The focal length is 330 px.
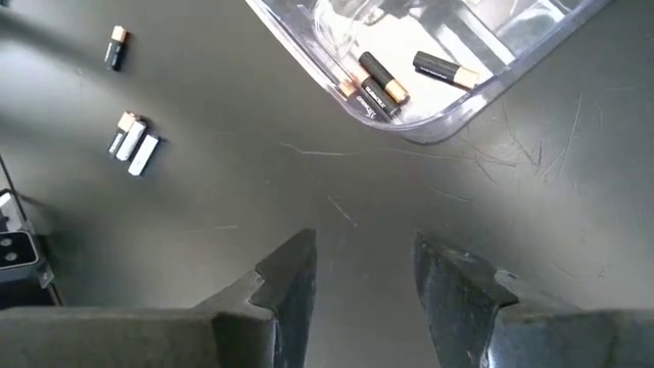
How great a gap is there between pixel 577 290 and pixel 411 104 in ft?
0.51

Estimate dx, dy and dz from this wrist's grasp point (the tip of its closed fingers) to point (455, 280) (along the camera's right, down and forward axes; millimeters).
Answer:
(19, 3, -33)

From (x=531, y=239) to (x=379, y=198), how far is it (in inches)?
3.89

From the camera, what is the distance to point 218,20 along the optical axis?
0.978 ft

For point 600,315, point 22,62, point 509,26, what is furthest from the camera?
point 22,62

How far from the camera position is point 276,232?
267mm

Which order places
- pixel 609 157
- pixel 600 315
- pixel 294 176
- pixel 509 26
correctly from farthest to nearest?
pixel 294 176 → pixel 509 26 → pixel 609 157 → pixel 600 315

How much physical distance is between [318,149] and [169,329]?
22.6 cm

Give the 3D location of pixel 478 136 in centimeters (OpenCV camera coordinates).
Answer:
(9.9, -3.3, 21.7)

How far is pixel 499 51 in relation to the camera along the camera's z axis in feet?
0.70

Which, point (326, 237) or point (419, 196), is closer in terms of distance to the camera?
point (419, 196)

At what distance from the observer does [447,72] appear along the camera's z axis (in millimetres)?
220

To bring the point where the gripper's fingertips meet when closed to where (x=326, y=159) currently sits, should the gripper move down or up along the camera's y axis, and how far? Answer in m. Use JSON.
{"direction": "up", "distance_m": 0.039}

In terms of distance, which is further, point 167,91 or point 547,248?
point 167,91

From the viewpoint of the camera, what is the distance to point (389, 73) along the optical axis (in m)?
0.23

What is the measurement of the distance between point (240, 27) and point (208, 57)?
4.0 cm

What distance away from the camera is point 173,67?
1.034 ft

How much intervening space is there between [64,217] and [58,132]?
0.318 ft

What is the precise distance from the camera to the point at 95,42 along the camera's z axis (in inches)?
14.05

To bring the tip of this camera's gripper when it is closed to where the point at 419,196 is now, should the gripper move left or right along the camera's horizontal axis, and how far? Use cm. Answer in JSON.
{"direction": "right", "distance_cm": 5.3}

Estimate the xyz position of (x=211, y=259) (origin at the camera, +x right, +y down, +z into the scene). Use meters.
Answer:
(-0.102, 0.064, 0.289)

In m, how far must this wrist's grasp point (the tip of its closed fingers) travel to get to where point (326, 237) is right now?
0.14

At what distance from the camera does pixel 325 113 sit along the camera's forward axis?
0.26 metres

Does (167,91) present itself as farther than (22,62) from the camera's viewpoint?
No

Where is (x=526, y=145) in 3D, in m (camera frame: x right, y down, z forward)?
(0.125, -0.026, 0.207)

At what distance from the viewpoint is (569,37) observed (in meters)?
0.20

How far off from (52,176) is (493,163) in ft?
1.48
